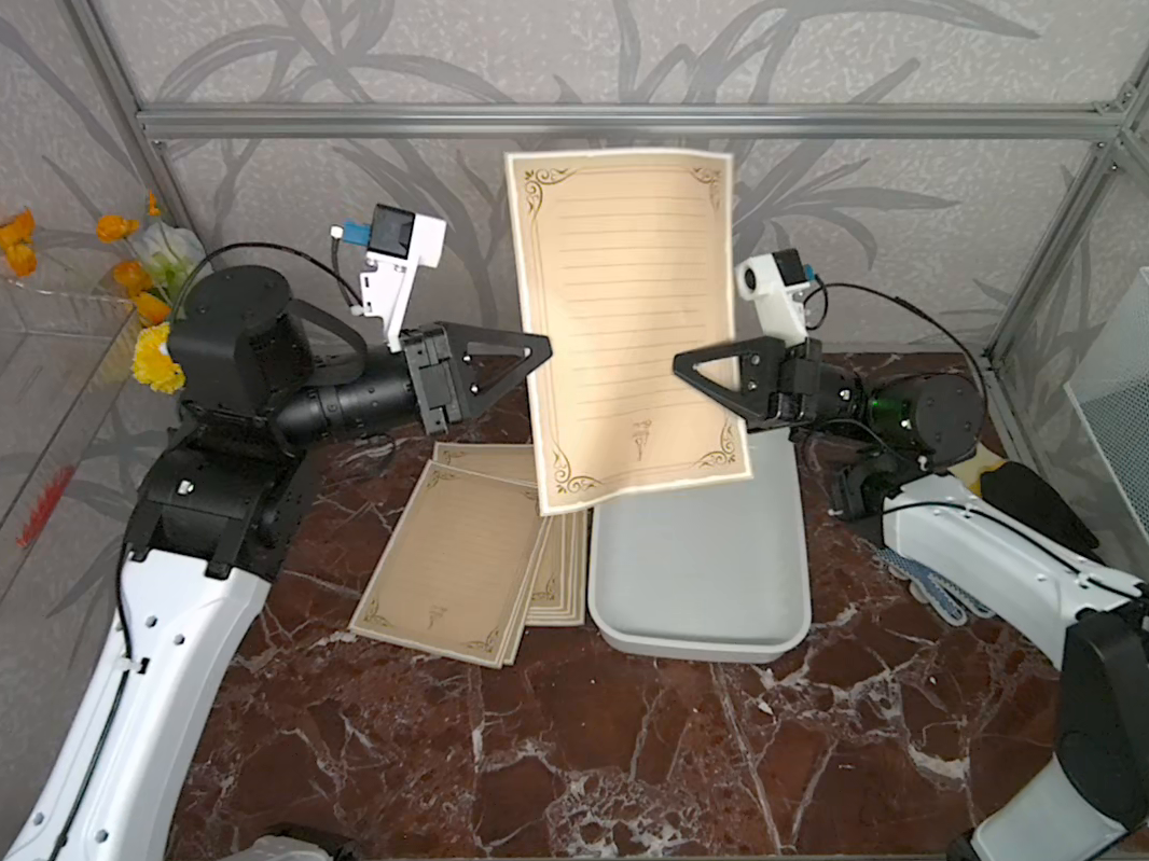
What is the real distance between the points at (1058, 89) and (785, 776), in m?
0.860
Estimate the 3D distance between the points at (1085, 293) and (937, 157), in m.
0.284
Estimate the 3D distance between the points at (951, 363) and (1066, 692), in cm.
83.4
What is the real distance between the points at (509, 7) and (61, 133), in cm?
50.4
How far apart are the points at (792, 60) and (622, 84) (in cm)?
20.1
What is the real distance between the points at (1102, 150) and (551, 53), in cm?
68.5
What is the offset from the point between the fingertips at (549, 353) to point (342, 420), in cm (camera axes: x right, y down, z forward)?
-12.8, 4.6, -5.1
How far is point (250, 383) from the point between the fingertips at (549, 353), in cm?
19.7
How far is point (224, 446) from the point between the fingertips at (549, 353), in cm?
21.5
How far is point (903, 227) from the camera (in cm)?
111.3
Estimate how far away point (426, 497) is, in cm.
106.4
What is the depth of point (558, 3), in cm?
87.7
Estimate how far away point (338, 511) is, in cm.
105.2
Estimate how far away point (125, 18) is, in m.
0.878
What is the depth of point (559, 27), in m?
0.898
